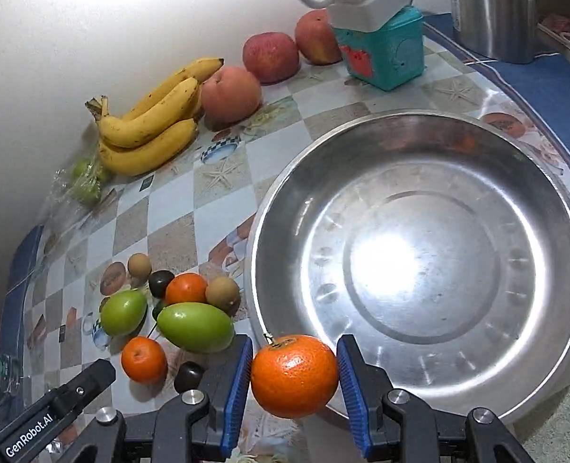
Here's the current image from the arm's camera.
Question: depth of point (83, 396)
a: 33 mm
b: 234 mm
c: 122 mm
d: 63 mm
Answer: c

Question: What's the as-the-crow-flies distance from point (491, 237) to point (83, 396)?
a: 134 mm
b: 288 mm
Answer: b

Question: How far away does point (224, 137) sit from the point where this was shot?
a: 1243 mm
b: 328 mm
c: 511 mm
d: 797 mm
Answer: b

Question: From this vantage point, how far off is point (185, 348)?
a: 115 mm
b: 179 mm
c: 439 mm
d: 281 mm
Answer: b

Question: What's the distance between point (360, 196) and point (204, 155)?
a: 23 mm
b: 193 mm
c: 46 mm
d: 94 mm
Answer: b

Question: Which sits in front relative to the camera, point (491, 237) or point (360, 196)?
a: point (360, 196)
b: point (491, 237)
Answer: b

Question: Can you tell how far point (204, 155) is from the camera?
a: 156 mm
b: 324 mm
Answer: b

